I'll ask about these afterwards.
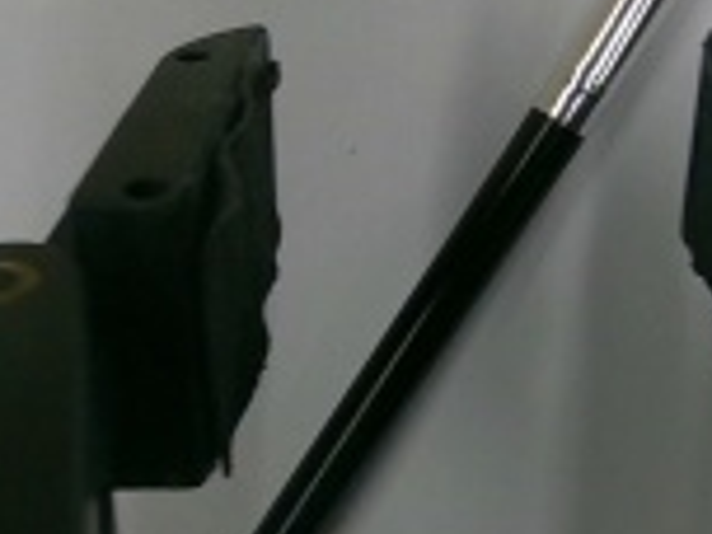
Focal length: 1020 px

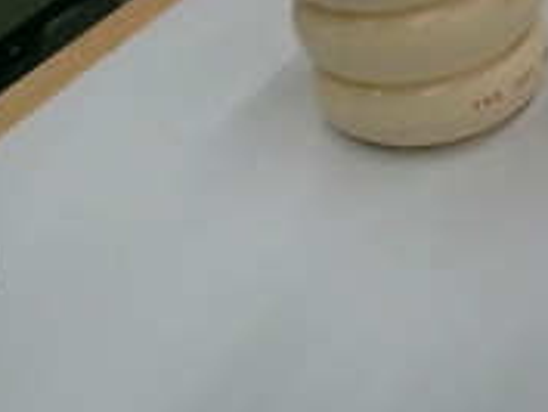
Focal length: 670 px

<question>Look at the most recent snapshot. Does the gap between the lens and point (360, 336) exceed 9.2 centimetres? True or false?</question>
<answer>True.</answer>
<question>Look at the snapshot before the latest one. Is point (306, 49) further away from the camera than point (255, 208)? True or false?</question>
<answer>True.</answer>
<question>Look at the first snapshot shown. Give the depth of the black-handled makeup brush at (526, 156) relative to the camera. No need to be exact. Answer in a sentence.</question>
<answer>The photo places the black-handled makeup brush at (526, 156) at a depth of 13 centimetres.</answer>
